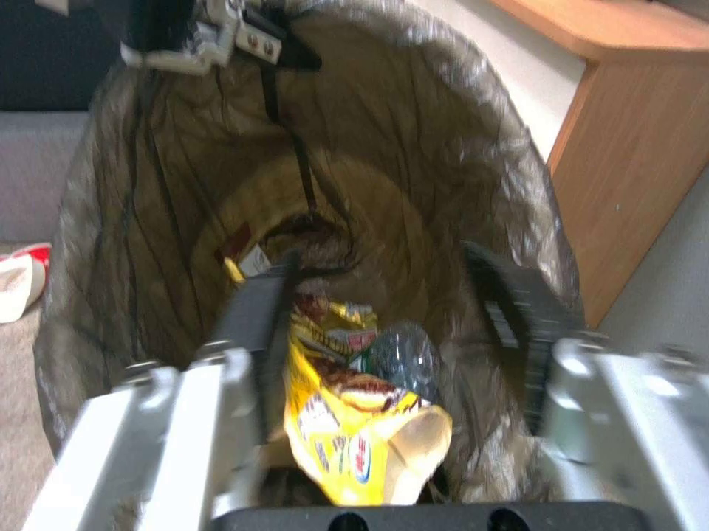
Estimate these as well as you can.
### what is distance of the point at <55, 158> to the camera
Answer in a sentence.
The distance from the camera to the point at <55, 158> is 576mm.

### what is distance of the point at <2, 319> to the camera
Answer in a sentence.
From the viewpoint of this photo, the point at <2, 319> is 546mm away.

### Guess how far the point at <22, 332> is from the lens. Answer in a sentence.
The scene depth at the point at <22, 332> is 542mm.

### Is the point at <10, 335> nearer to the camera than the point at <23, 425>, or the other way round? Answer in a sentence.
In the comparison between the point at <23, 425> and the point at <10, 335>, the closer to the camera is the point at <23, 425>.

### Identify whichever of the point at <39, 108> and the point at <24, 431> lies farther from the camera. Answer in a sentence.
Seen from the camera, of the point at <39, 108> and the point at <24, 431> the further one is the point at <39, 108>.

